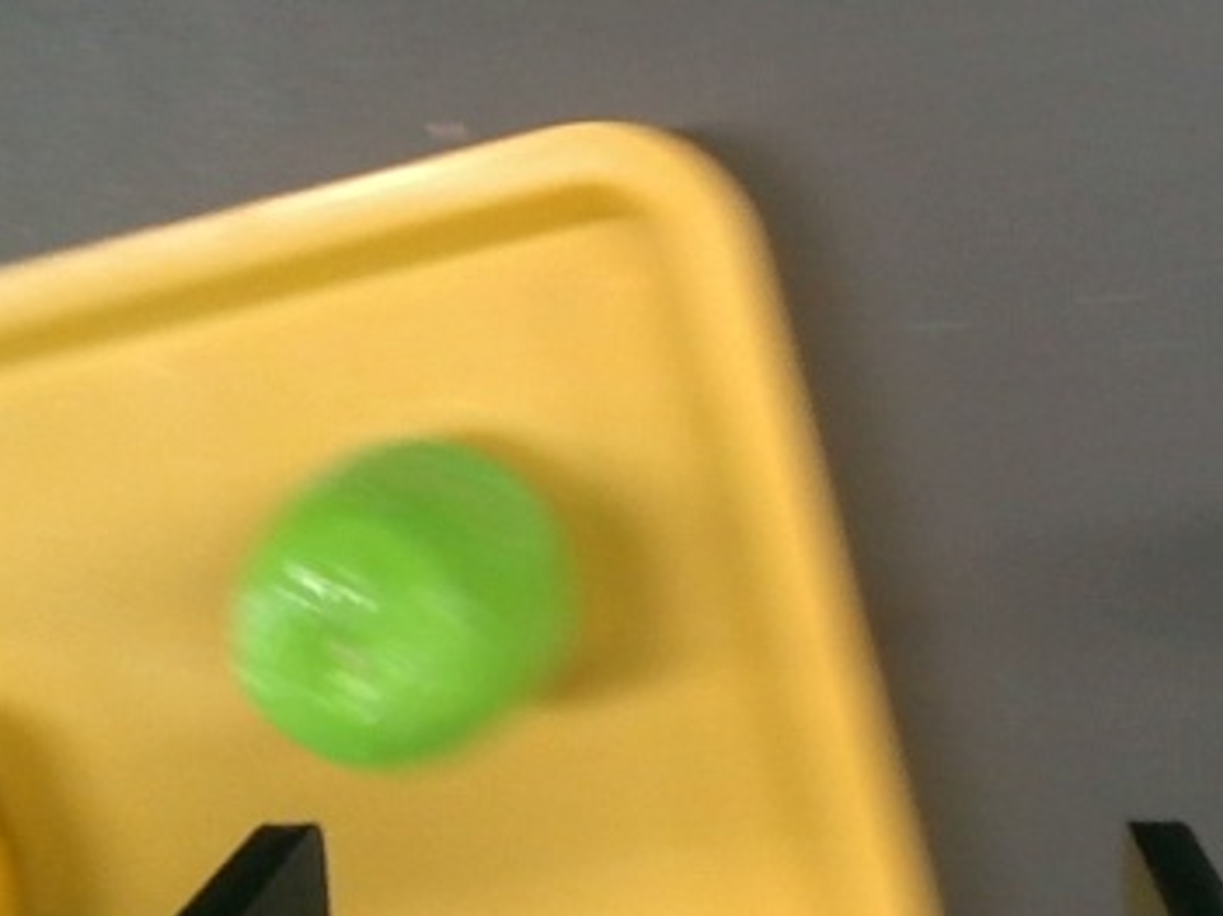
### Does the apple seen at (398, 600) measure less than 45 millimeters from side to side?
Nope

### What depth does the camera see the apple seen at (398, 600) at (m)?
~0.278 meters

